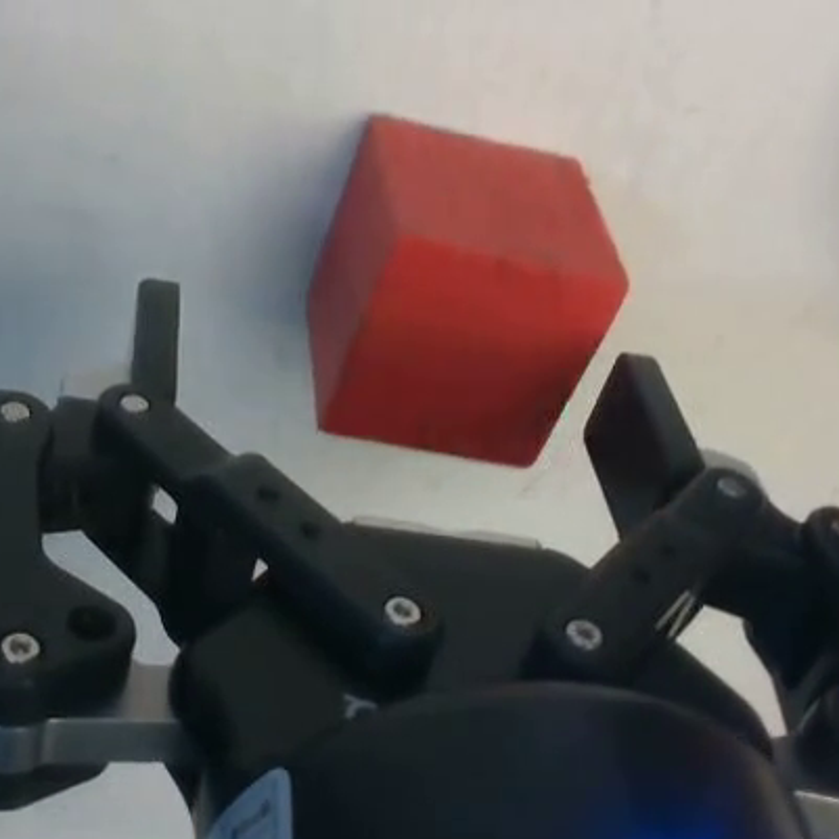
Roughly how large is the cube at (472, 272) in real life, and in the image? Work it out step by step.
True span ≈ 6.7 cm
Edge pixels: (433, 449), (501, 145)
Span in pixels = sqrt((501 - 433)^2 + (449 - 145)^2) = 312 px
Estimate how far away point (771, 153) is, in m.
0.28
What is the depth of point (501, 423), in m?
0.27
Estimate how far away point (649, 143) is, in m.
0.28
